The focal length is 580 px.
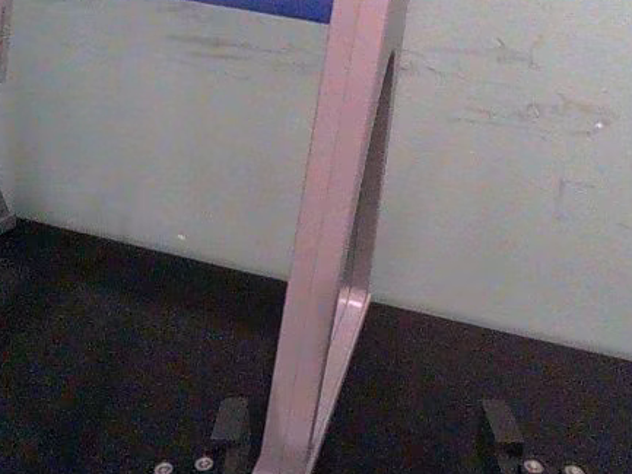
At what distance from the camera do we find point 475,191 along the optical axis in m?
0.368

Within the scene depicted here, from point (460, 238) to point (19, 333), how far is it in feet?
0.934

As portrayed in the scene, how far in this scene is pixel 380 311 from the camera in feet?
1.328

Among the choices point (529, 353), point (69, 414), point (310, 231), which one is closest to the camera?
point (310, 231)

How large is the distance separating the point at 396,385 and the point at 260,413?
8.3 cm

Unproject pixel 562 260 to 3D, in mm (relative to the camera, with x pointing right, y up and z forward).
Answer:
(163, -15, 373)

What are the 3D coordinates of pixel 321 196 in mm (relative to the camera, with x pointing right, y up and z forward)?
(3, 16, 229)

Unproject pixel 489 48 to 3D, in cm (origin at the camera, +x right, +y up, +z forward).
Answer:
(10.1, 10.9, 32.8)

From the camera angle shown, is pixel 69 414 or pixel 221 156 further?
pixel 221 156

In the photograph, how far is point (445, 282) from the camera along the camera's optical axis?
15.82 inches

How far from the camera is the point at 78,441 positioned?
292mm

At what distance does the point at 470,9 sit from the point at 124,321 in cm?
28.3

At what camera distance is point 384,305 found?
0.411 metres

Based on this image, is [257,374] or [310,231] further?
[257,374]

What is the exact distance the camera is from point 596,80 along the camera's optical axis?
0.321 metres

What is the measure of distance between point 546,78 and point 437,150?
77mm

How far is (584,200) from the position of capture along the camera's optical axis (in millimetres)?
353

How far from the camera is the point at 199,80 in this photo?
384 millimetres

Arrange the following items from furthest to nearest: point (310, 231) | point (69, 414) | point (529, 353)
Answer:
point (529, 353) > point (69, 414) > point (310, 231)

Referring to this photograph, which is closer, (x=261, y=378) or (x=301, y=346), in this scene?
(x=301, y=346)

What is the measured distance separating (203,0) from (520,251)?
0.842 feet

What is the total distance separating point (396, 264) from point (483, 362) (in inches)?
3.49

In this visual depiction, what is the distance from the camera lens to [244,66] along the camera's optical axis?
1.221 feet
